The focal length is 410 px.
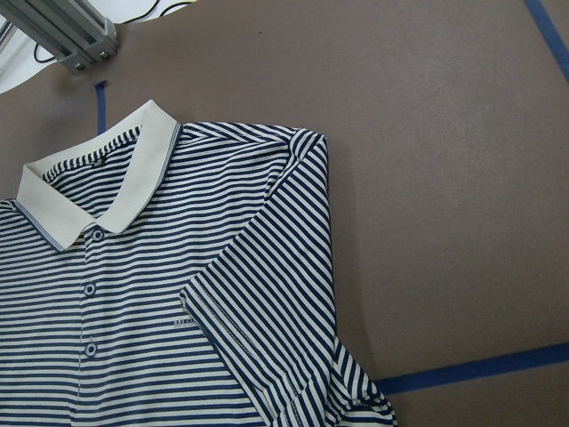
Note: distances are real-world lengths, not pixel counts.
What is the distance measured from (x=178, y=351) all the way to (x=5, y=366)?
177 mm

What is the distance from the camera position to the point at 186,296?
12.73 inches

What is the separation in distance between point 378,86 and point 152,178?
0.691ft

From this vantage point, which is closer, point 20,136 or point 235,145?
point 235,145

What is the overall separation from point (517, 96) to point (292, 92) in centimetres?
17.6

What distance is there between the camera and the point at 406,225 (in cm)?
29.2

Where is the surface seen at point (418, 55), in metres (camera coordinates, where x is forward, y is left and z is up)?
(0.331, -0.107, 0.126)

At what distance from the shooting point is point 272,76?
37.4 cm

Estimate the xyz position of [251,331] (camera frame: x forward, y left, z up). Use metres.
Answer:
(0.302, 0.025, -0.088)

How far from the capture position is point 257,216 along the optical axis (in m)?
0.32

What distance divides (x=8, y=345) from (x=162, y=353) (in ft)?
0.54

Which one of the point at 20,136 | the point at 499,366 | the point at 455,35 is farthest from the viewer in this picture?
the point at 20,136

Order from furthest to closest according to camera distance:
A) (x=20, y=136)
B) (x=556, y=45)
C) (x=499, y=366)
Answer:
(x=20, y=136), (x=556, y=45), (x=499, y=366)

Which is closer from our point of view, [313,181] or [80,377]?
[313,181]

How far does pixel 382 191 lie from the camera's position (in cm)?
30.6

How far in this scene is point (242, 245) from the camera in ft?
1.06

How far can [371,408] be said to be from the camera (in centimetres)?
25.6

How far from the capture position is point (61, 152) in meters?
0.42

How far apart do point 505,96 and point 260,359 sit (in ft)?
0.85

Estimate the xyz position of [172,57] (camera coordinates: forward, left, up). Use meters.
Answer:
(0.423, 0.117, 0.159)

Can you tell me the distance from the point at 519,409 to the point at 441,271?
89 mm

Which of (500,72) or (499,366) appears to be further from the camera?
(500,72)

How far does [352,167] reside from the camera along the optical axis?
1.051ft
